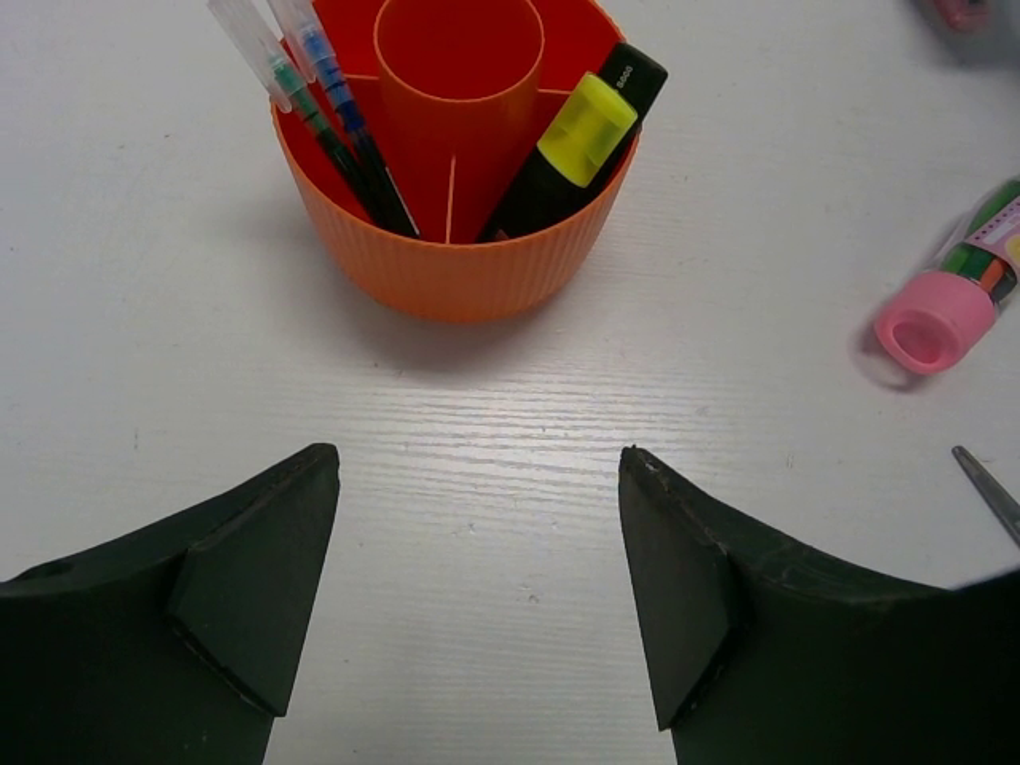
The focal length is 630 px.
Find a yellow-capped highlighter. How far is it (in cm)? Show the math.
Location: (544, 195)
Edges: (532, 154), (584, 187)
Size in the image = √((584 − 532)² + (187 − 154)²) = 62 px
True size ≈ 2.4 cm
Distance from the camera = focal length × true size / size in the image = 630 × 2.4 / 62 = 24.4 cm
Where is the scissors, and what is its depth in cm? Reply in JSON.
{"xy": [996, 498], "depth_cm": 30.6}
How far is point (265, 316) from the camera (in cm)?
31.5
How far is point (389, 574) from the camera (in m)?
0.281
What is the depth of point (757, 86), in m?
0.378
